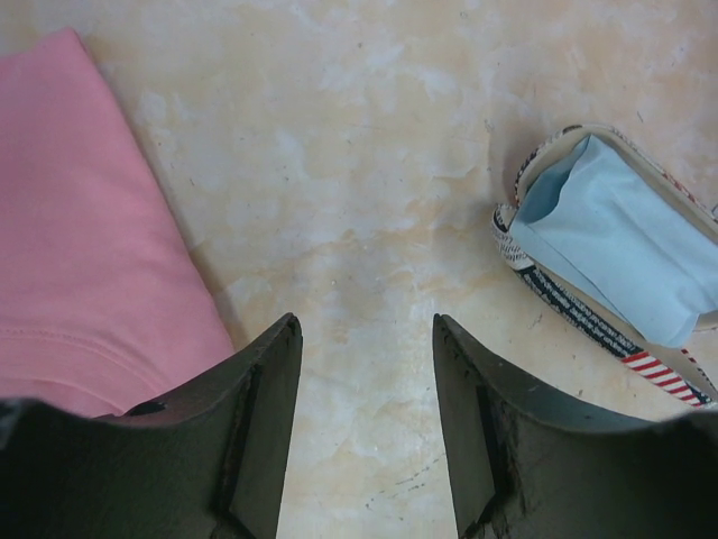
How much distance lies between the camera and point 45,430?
37 mm

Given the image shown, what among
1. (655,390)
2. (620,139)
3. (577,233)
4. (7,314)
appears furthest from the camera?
(655,390)

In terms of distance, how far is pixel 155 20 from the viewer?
0.203 metres

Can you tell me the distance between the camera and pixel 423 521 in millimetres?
238

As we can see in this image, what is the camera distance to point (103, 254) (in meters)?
0.184

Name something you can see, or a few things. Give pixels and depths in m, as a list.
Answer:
- pink cloth (79, 248): 0.181 m
- open flag-printed case (572, 308): 0.199 m

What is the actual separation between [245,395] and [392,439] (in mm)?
167

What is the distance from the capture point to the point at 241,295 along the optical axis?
214 millimetres

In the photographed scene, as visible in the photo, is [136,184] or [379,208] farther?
[379,208]

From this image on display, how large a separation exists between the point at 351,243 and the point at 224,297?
0.224 ft

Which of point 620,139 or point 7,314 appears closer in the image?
point 7,314

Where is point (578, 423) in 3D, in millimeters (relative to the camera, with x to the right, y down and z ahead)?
(30, 22, 62)

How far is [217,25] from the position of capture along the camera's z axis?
209mm

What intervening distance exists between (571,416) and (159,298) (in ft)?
0.569

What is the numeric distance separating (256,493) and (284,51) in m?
0.201

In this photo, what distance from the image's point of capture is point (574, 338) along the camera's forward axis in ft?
0.853

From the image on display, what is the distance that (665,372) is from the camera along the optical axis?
0.212 meters

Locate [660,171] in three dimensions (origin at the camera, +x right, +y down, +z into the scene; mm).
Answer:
(153, -51, 225)
